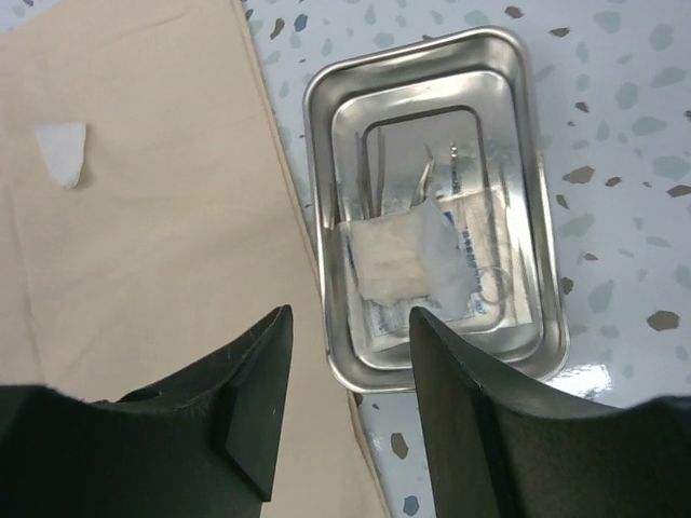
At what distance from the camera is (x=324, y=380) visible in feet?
1.12

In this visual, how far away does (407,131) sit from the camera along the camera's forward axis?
33.7 centimetres

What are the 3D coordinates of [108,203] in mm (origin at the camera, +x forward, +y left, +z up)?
(402, 235, 60)

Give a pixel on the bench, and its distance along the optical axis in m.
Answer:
(626, 162), 0.296 m

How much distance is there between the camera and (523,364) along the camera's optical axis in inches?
11.89

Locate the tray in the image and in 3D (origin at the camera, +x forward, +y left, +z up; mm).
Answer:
(320, 194), at (322, 26, 54)

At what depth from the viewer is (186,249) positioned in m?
0.38

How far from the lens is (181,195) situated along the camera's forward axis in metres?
0.38

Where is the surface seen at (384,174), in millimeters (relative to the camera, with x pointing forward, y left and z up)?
(340, -25, 73)

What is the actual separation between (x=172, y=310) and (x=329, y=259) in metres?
0.16

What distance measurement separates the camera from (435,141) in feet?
1.09

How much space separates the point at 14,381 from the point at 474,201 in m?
0.47

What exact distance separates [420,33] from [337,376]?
10.82 inches

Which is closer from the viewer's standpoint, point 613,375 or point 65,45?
point 613,375

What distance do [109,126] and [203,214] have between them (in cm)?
14.0

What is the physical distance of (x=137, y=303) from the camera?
15.32 inches

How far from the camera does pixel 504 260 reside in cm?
31.3

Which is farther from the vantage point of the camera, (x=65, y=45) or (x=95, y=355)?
(x=65, y=45)

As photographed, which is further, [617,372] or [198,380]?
[617,372]
